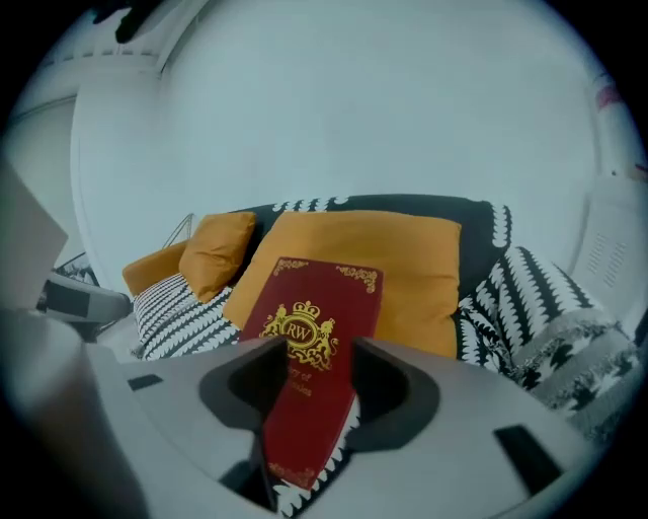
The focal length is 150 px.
Distance of the orange cushion at (405, 253) from the lens? (in m)
0.238 m
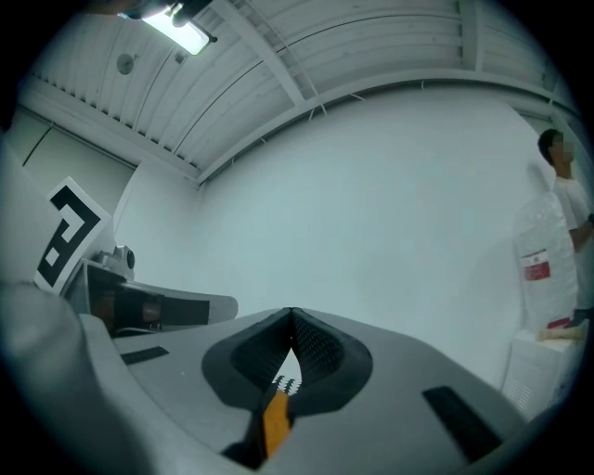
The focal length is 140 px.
Distance of the bare wall at (371, 204) from the lens? (in m)
0.646 m
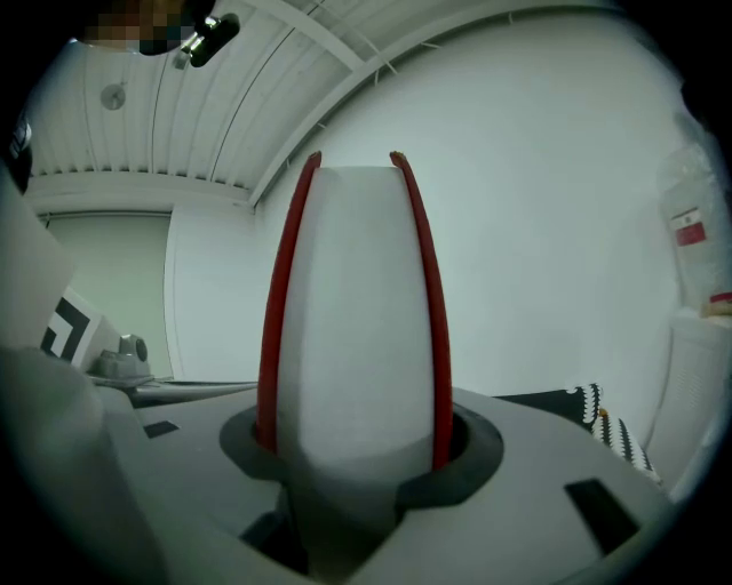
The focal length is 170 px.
Distance of the point at (229, 259) from the lens? (in m)
1.443 m
